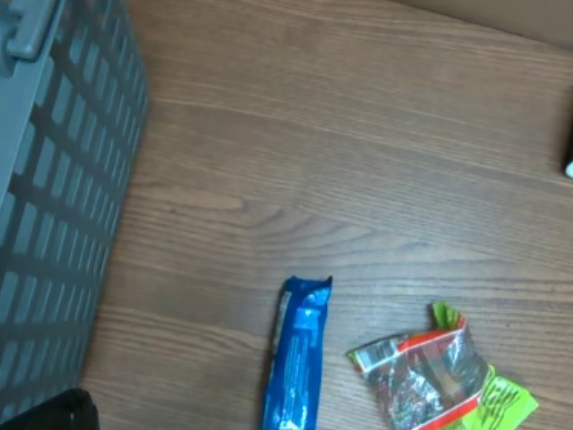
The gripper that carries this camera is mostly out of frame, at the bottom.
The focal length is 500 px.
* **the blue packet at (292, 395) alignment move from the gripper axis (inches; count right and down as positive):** -2, 9
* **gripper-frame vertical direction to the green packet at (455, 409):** down
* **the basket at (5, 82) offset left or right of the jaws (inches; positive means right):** -6
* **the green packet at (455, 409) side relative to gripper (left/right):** right
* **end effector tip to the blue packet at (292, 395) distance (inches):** 14
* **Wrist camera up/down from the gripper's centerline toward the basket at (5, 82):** up
